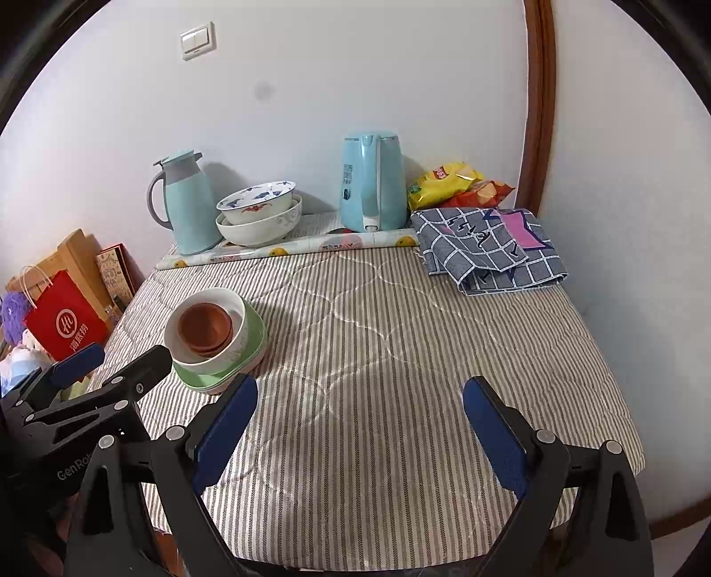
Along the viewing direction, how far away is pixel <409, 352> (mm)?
Roughly 346 millimetres.

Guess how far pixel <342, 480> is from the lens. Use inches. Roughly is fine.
Roughly 9 inches.

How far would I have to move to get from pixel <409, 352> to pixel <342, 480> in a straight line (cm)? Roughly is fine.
Roughly 18 centimetres.

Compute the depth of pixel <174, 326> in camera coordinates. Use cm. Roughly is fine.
Roughly 30 centimetres.

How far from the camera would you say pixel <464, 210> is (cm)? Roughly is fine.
Roughly 47 centimetres.

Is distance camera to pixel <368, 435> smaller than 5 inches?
No.

